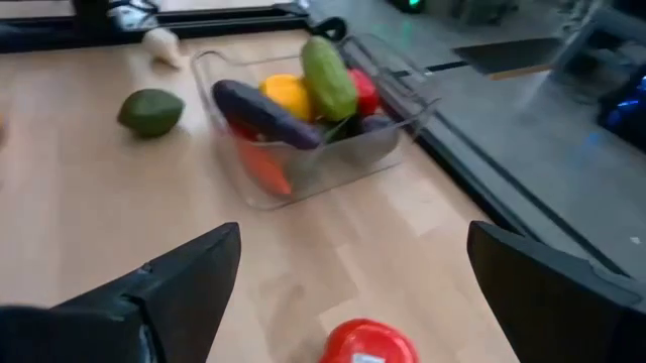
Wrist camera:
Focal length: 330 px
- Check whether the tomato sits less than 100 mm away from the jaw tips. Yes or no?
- no
